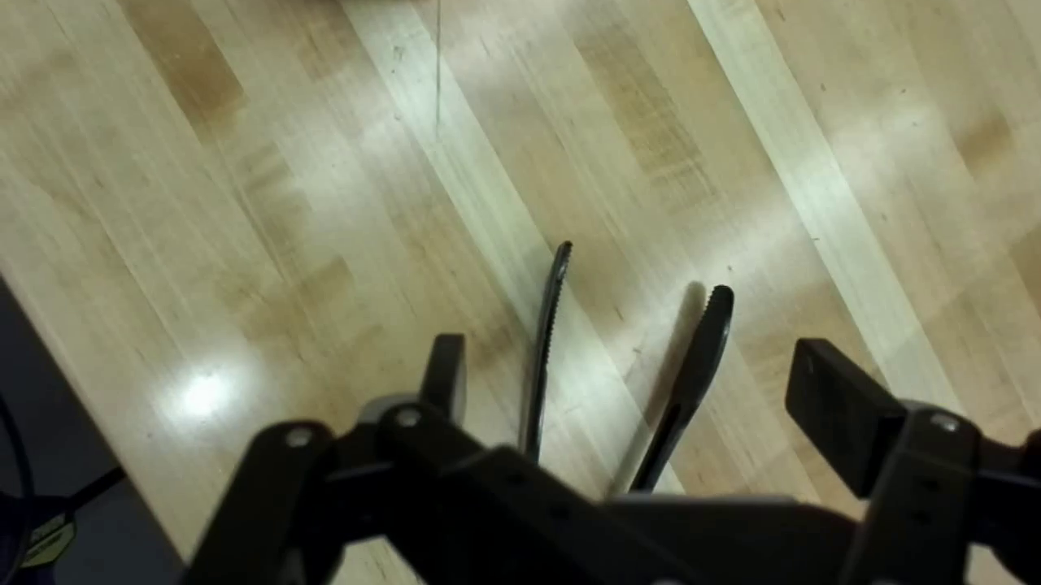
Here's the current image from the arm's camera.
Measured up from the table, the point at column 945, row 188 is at 0.000 m.
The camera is 0.256 m above the table.
